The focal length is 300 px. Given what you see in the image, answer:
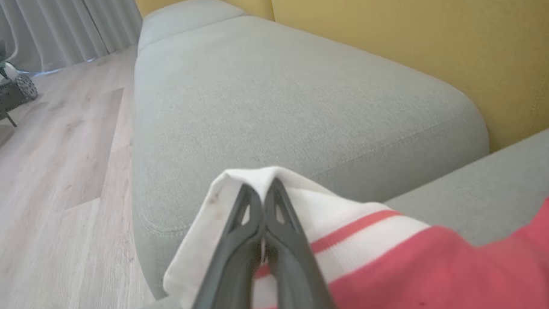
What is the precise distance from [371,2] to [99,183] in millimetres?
1046

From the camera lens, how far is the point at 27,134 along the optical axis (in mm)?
1602

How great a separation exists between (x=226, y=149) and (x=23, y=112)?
91.26 inches

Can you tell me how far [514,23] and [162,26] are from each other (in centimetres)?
142.5

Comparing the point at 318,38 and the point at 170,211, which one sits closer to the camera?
the point at 170,211

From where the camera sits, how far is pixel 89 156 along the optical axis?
48.81 inches

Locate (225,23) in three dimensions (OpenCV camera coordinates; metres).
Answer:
(-0.184, -0.494, 1.110)

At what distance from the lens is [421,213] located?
0.267 m

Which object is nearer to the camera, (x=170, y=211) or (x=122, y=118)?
(x=170, y=211)

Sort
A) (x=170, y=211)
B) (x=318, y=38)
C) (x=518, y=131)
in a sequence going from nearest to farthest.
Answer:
(x=170, y=211), (x=518, y=131), (x=318, y=38)

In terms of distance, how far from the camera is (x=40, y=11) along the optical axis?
263.0 cm

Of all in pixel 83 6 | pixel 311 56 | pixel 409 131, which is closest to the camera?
pixel 409 131

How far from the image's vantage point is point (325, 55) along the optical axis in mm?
634

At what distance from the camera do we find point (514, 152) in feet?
1.044

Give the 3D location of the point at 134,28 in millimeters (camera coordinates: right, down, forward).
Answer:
(-1441, -1303, 2972)

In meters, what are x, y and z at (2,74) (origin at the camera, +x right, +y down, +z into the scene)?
(-1.986, -0.586, 2.005)

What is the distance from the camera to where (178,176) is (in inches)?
15.67

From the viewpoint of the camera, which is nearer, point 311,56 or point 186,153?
point 186,153

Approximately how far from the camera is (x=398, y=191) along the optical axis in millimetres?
403

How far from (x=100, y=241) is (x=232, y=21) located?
884mm

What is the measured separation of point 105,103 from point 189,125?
1.556 m

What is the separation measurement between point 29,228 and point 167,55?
73.4 cm

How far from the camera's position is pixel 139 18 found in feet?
9.672
